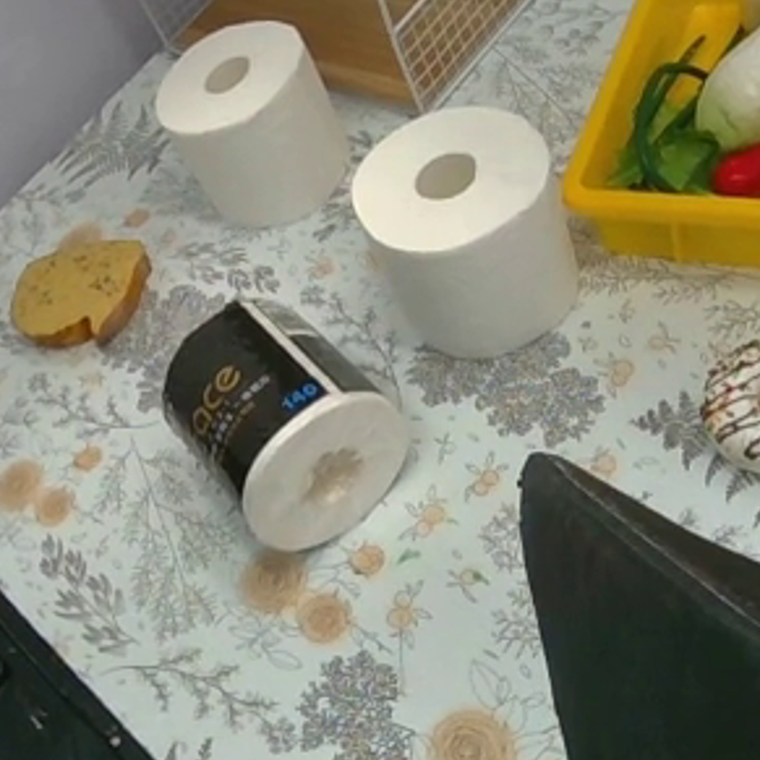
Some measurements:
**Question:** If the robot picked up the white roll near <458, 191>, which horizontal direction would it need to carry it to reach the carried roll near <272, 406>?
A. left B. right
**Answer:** A.

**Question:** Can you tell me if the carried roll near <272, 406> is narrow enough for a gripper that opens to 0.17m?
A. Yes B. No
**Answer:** A.

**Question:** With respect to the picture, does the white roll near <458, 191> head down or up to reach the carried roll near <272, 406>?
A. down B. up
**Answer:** A.

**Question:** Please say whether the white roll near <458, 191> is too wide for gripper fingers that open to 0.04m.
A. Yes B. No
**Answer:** A.

